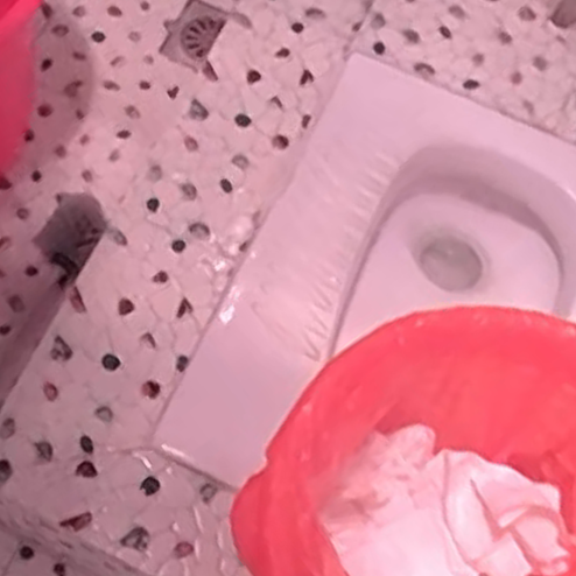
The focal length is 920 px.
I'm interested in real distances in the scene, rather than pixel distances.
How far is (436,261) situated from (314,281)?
26.9 centimetres

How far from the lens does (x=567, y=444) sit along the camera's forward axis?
70.3cm

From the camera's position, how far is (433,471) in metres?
0.695

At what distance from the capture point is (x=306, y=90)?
100.5 centimetres

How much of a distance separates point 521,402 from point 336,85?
46.2 centimetres

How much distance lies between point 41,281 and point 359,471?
0.517m

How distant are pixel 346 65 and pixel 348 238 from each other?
0.694 feet

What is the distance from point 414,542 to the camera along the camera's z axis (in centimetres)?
69.2

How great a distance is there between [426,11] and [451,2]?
0.099 feet

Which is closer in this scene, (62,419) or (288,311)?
(62,419)

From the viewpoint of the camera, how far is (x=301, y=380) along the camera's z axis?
87.2 cm

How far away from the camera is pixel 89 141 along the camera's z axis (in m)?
1.146

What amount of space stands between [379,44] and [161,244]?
342 millimetres

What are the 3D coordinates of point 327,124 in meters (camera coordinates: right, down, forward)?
(0.036, -0.168, 0.982)

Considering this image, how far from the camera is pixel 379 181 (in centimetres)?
96.3

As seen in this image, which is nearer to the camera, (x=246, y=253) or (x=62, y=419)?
(x=62, y=419)

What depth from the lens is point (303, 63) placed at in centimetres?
102.2

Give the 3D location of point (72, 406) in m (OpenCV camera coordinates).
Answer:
(-0.196, 0.108, 0.812)

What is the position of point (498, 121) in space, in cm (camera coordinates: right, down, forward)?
(21.6, -17.3, 103.2)

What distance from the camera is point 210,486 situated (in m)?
0.802
